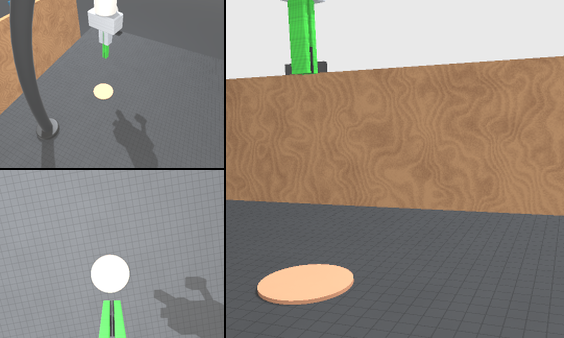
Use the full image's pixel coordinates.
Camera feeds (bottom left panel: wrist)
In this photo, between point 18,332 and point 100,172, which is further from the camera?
point 18,332

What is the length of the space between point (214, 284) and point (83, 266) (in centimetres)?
35.3

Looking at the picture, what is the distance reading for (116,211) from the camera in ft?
1.11

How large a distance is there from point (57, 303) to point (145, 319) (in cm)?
24.2

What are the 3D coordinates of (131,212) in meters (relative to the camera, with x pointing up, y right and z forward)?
(0.105, 0.050, 0.340)

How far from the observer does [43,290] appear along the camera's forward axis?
1.158 ft

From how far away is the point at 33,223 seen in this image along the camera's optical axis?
33.6cm

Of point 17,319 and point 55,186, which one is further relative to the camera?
point 17,319

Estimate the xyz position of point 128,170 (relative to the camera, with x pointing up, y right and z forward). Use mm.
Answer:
(205, 41, 331)

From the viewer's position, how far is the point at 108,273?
34.9cm

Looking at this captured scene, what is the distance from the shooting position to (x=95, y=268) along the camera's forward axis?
347 millimetres

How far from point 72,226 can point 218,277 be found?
1.334 ft

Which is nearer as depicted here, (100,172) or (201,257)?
(100,172)

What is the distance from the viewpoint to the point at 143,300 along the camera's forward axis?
14.27 inches

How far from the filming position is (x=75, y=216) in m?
0.34

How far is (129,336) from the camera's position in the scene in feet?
1.22

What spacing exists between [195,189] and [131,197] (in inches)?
6.39
